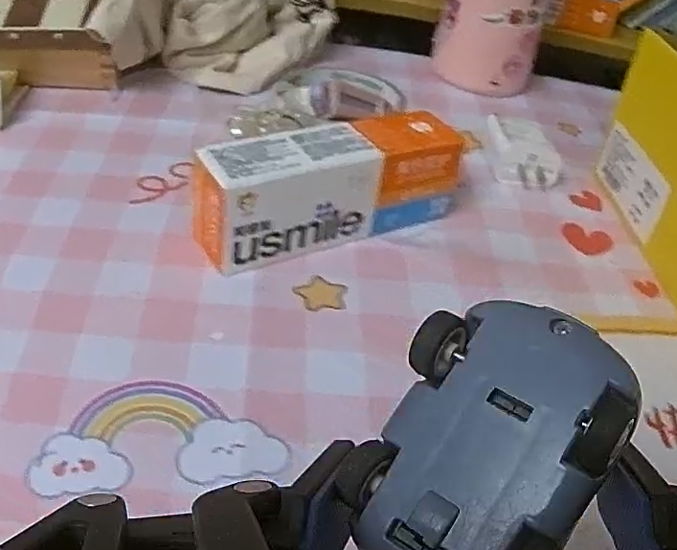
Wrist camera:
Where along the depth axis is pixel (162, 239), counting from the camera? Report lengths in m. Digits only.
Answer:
0.380
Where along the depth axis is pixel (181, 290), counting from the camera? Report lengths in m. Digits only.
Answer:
0.351
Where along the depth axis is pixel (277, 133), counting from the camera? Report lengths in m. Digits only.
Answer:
0.374
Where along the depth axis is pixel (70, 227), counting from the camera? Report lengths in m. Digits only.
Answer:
0.380
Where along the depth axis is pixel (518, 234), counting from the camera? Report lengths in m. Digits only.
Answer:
0.425
